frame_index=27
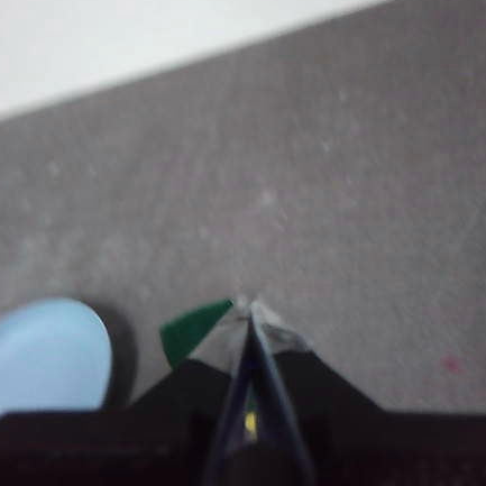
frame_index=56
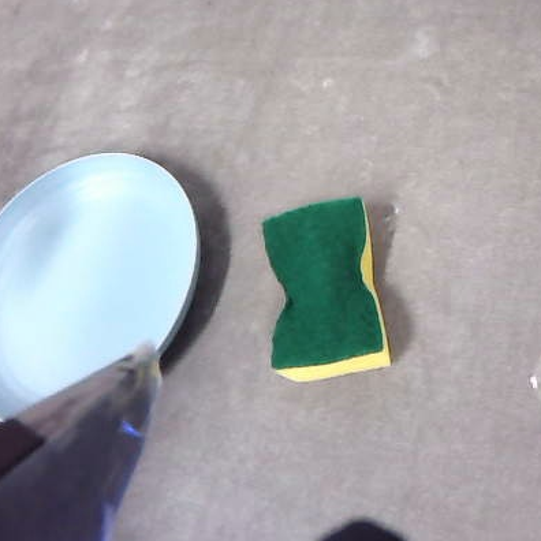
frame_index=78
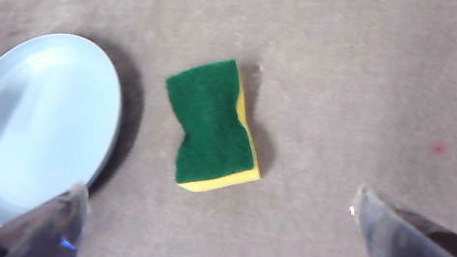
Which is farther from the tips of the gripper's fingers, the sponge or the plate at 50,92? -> plate
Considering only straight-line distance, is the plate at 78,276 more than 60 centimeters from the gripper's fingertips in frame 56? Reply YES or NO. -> NO
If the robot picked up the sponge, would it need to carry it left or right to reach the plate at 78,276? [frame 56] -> left
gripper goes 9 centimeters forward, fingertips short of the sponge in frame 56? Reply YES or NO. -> YES
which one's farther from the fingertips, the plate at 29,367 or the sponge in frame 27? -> plate
